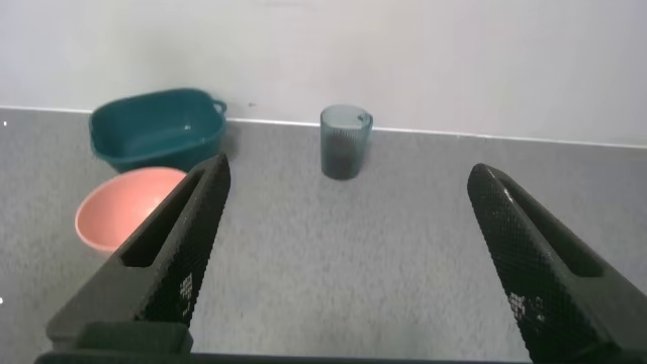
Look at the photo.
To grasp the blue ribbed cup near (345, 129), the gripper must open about 7.6cm.
